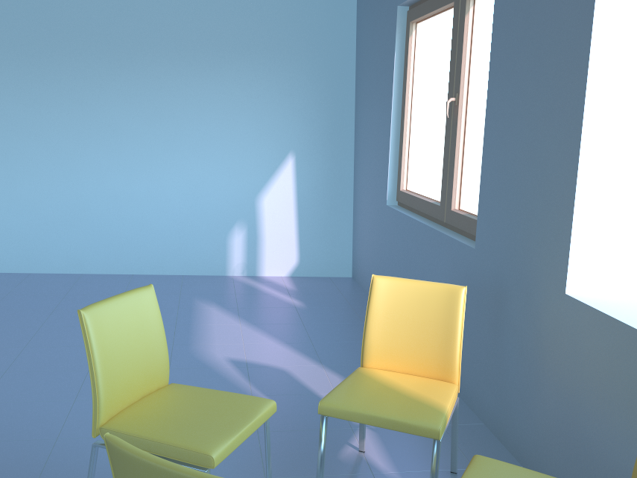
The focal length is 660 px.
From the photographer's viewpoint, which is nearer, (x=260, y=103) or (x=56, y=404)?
(x=56, y=404)

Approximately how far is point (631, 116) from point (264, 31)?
11.7 ft

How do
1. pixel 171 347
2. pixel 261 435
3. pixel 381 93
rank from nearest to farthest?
pixel 261 435, pixel 171 347, pixel 381 93

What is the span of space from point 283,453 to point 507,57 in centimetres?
177

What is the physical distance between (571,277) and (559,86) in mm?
644

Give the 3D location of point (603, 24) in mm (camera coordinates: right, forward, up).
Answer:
(887, 2063, 665)

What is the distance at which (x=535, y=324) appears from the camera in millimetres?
2408

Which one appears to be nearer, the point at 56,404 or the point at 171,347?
the point at 56,404

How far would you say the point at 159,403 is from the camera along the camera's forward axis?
2035 millimetres

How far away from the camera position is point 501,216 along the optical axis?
8.82ft

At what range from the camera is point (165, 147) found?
509 centimetres

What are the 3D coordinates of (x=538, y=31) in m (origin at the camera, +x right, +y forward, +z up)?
(0.79, 2.39, 0.75)

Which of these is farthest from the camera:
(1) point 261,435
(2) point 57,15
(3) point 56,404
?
(2) point 57,15

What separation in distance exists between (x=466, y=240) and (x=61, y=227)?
3294 millimetres

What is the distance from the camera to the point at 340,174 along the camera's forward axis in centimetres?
533

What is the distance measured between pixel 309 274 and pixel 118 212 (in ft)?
5.18

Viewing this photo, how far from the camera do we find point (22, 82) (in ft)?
16.0

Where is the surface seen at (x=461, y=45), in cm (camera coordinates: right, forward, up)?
(70, 325, 95)

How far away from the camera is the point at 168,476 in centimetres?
107

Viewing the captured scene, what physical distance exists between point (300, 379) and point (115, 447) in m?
2.15

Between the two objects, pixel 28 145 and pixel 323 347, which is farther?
pixel 28 145

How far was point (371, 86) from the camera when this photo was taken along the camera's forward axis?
4.80 meters

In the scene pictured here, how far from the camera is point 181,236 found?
517 cm
